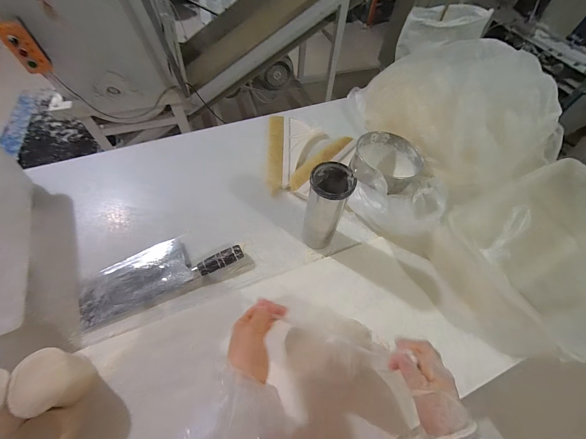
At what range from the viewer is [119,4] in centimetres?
88.6

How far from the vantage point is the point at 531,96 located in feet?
1.743

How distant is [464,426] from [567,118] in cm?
199.8

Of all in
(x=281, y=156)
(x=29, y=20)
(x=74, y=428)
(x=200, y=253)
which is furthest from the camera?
(x=29, y=20)

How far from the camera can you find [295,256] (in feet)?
1.820

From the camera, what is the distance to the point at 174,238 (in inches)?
21.92

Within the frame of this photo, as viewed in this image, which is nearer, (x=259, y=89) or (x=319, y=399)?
(x=319, y=399)

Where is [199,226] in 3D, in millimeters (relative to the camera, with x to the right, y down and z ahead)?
(-215, 15, 581)

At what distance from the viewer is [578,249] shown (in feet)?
1.996

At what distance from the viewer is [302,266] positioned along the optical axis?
54.1cm

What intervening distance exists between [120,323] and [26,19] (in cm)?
106.0

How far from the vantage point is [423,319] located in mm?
489

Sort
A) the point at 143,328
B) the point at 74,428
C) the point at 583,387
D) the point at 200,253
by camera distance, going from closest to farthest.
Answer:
1. the point at 74,428
2. the point at 143,328
3. the point at 200,253
4. the point at 583,387

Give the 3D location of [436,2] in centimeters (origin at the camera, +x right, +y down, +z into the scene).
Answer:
(77.5, -117.1, 136.6)

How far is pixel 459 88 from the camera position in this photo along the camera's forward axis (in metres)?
0.565

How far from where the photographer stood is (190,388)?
420mm

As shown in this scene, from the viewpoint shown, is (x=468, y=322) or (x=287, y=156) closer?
(x=468, y=322)

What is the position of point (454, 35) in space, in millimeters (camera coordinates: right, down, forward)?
(815, -929, 1279)

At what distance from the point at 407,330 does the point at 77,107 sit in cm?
149.7

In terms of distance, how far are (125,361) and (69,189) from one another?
43.5cm

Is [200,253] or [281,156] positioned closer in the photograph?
[200,253]

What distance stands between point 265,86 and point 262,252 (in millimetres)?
1528

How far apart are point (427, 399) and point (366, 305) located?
0.689ft
